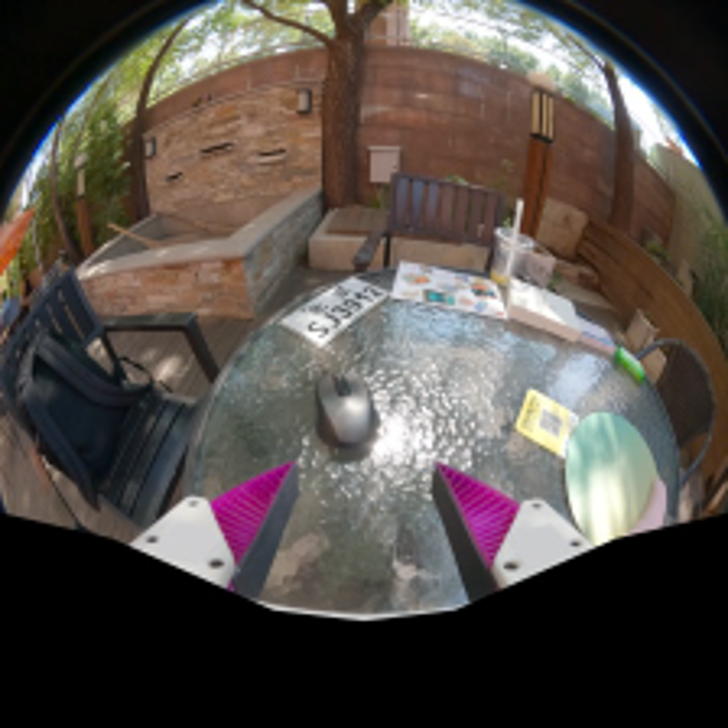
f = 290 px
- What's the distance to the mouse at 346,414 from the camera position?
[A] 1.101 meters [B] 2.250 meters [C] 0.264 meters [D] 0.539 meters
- C
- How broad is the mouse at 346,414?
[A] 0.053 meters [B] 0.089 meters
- A
